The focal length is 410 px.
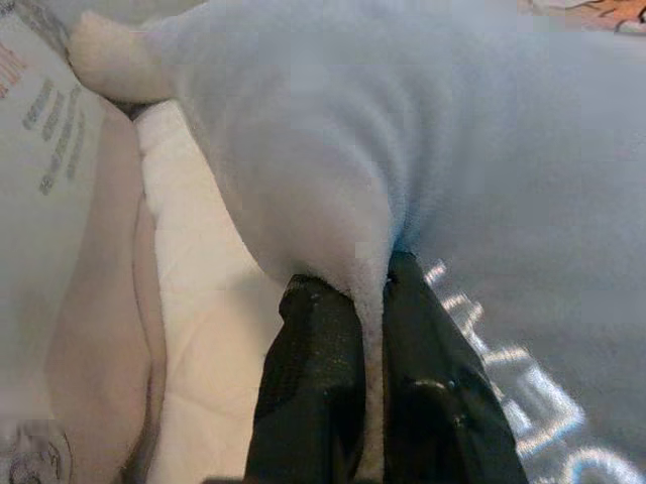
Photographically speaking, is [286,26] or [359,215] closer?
[359,215]

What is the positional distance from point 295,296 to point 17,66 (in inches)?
25.47

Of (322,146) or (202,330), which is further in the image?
(202,330)

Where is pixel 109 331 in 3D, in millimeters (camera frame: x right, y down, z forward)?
(-184, 73, 351)

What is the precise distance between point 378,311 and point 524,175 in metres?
0.06

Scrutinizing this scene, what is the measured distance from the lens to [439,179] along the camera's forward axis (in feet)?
0.33

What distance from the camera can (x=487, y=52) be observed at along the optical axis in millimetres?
111

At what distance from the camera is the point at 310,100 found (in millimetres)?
93

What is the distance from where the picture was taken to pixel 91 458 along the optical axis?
0.24m

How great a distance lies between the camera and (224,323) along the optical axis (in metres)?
0.37

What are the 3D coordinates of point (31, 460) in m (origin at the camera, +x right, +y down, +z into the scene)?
(-0.151, 0.111, 0.214)

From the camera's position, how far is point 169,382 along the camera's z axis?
0.34 m

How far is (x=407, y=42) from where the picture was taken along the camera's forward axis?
0.356 ft

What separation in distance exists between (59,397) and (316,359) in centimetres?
27.3

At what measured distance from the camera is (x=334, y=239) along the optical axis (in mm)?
73

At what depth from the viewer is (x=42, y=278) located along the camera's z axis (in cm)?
32.2

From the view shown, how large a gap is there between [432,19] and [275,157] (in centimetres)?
6.5

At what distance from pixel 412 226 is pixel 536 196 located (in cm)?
3.3

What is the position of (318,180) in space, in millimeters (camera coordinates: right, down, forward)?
(-1, -12, 78)

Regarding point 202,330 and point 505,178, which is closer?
point 505,178

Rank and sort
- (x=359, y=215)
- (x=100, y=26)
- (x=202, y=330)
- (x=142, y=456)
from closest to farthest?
1. (x=359, y=215)
2. (x=142, y=456)
3. (x=202, y=330)
4. (x=100, y=26)

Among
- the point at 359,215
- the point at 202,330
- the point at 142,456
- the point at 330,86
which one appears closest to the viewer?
the point at 359,215

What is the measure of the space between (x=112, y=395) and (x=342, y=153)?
0.29m
